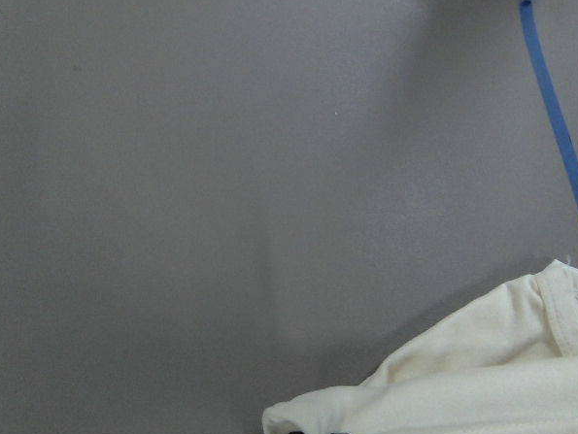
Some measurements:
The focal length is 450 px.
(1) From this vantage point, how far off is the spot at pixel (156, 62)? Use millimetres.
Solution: 253
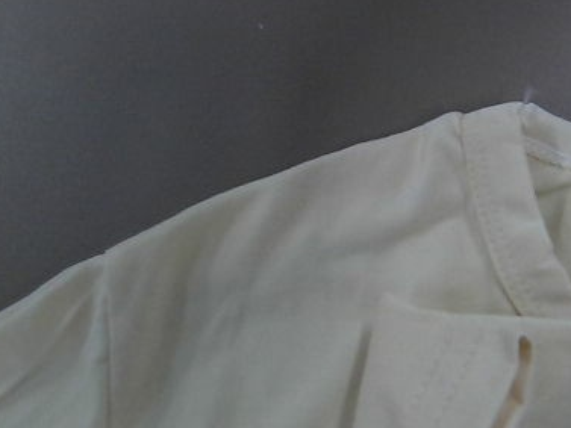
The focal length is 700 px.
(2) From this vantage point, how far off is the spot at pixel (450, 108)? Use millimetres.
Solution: 230
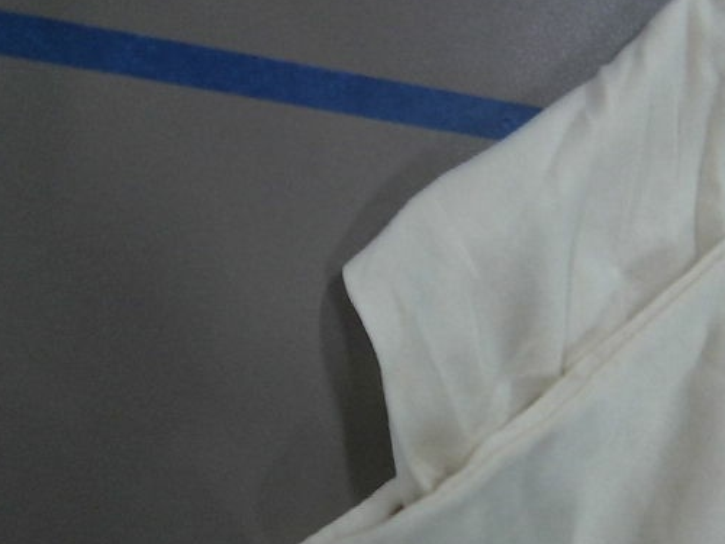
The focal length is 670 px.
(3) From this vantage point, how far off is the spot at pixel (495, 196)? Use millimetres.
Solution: 149
